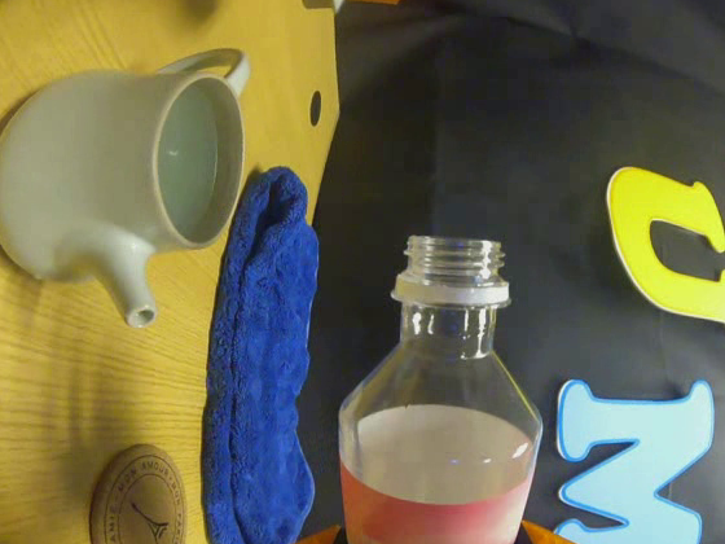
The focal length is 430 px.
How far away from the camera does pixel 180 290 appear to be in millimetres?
231

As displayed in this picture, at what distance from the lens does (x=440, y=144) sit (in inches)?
25.61

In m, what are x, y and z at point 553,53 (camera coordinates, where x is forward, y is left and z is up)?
(0.829, -0.429, 0.650)

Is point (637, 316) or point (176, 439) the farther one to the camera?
point (637, 316)

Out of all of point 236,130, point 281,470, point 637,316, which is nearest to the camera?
point 236,130

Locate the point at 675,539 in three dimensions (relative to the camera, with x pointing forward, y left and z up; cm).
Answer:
(36.2, -46.3, -43.7)

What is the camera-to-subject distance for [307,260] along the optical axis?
1.415 feet

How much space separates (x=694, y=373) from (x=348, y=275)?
1.879 feet

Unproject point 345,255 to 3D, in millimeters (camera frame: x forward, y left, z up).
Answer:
(579, 25, 26)

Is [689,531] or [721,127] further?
[721,127]

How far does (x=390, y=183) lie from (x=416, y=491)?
1.900 ft

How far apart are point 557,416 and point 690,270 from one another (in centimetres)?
40.8

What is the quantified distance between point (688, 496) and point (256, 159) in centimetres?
76.2

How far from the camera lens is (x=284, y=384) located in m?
0.327

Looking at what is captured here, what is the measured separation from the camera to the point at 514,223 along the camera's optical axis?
58.8 cm

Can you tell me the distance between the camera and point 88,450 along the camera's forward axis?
12.7cm

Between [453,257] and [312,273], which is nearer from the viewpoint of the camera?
[453,257]

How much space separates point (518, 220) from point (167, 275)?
1.681ft

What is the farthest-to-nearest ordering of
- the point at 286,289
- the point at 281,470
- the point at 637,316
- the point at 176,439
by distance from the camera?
the point at 637,316 → the point at 286,289 → the point at 281,470 → the point at 176,439

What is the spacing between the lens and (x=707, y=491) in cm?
39.5

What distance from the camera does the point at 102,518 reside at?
115 millimetres

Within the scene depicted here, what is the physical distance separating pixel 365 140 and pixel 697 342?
26.34 inches

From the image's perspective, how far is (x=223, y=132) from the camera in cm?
13.1
